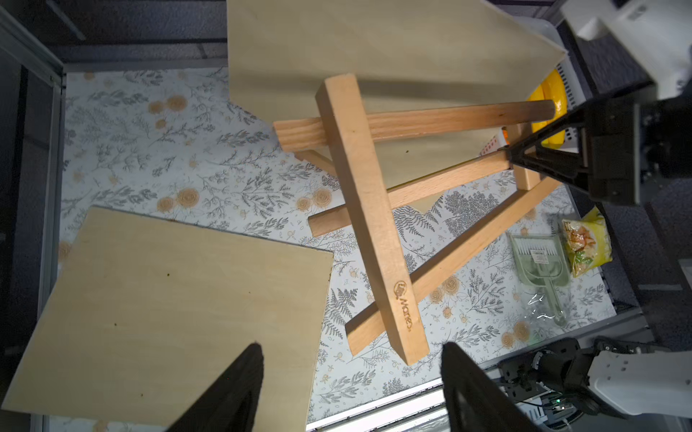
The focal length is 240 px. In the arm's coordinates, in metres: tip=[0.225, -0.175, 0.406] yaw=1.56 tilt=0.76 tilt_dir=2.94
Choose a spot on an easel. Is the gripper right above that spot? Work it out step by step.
Easel: pixel (347, 129)
Where the gripper would land: (313, 300)
Error right in the picture ≈ 0.003 m
Error up in the picture ≈ 0.110 m
Picture right, in the arm's axes = (cos(yaw), sin(yaw)) = (cos(1.56), sin(1.56)) = (0.011, 1.000)
Picture up, in the arm's axes = (-sin(yaw), cos(yaw)) = (-1.000, 0.011)
Move = error right × picture right + error up × picture up = 0.003 × (0.011, 1.000) + 0.110 × (-1.000, 0.011) = (-0.110, 0.004) m
Goal = tip + move = (0.225, -0.175) + (-0.110, 0.004) = (0.115, -0.171) m
Distance to move = √((-0.110)² + 0.004²) = 0.110 m
Lined up (within 0.02 m)? 0.110 ≥ 0.02, so no
